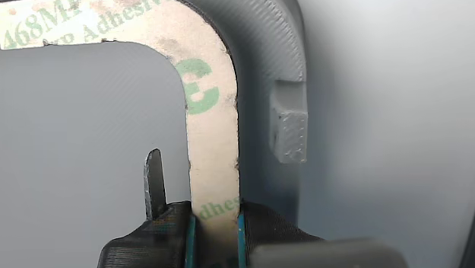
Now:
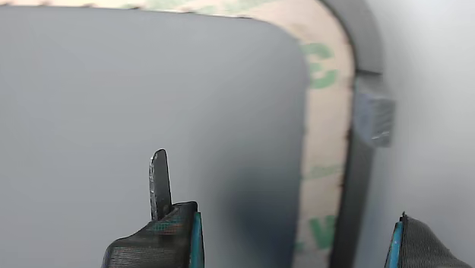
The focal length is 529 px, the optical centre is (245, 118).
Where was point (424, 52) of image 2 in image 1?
[367, 48]
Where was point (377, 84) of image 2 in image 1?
[292, 95]
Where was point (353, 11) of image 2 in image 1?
[262, 20]
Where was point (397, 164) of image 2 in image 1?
[350, 167]
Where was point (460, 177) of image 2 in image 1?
[420, 175]
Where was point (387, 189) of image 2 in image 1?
[343, 193]
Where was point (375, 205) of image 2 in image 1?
[332, 209]
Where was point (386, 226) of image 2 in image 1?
[346, 230]
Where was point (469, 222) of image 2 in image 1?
[436, 221]
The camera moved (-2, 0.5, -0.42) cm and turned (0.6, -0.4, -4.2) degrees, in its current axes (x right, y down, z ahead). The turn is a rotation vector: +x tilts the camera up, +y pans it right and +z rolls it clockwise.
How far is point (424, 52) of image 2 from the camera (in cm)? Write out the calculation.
Same point in image 1: (367, 48)
Lens distortion: too large to triangulate
Estimated depth ≈ 17.8 cm
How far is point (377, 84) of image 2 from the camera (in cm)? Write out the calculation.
Same point in image 1: (292, 95)
Lens distortion: small
Corrected for the turn = (292, 95) rotated by (-0.6, 0.4, 4.2) degrees = (297, 104)
Shift in x = 297 - 377 = -80 px
Pixels from centre = 297 - 245 = 52 px
Depth = (focal length × move right - pixels from centre × move ahead) / shift = (529 × (-2) - 52 × (-0.42)) / (-80) = (-1058 - (-21.84)) / (-80) = -1036.16 / (-80) = 13.0 cm
